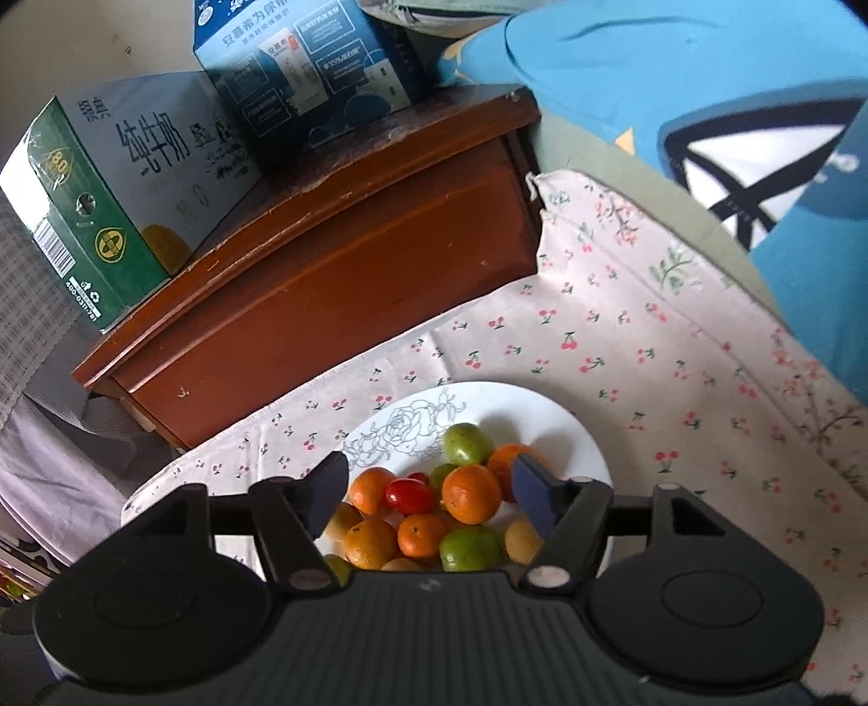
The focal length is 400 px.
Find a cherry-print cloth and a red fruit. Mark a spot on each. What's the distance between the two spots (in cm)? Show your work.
Cherry-print cloth: pixel (691, 388), depth ≈ 21.2 cm
Red fruit: pixel (408, 496), depth ≈ 21.9 cm
Difference across the image ≈ 18.5 cm
Depth difference = 21.9 − 21.2 = 0.7 cm
Distance = √(difference across the image² + depth difference²) = √(18.5² + 0.7²) = 18.5 cm
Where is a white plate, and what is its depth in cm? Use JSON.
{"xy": [402, 437], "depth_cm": 28.7}
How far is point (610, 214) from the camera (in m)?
0.223
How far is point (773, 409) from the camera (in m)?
0.143
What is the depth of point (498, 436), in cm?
25.7
